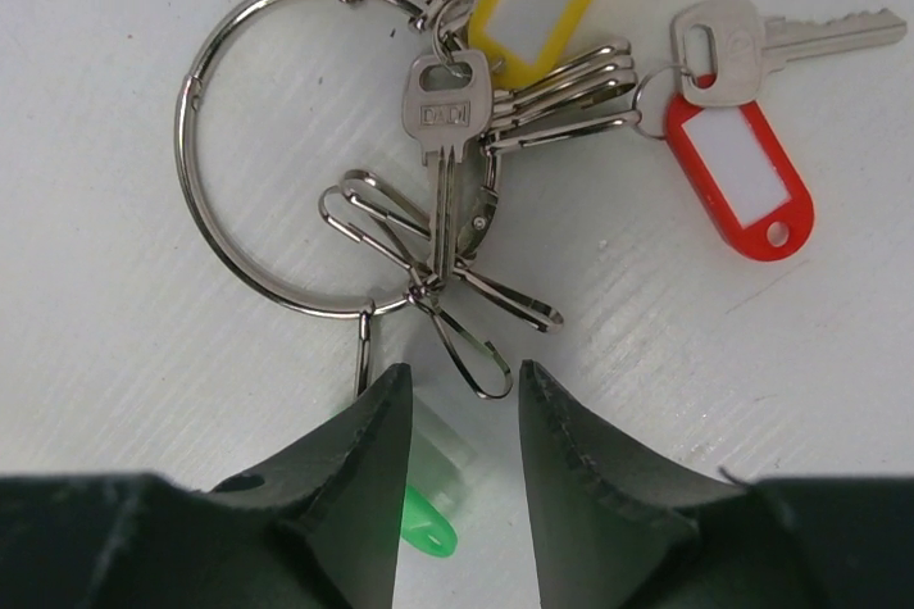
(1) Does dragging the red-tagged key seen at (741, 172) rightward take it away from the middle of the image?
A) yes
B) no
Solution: A
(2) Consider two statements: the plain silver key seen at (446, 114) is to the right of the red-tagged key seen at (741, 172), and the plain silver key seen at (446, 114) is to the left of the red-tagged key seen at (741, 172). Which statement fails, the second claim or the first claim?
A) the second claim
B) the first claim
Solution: B
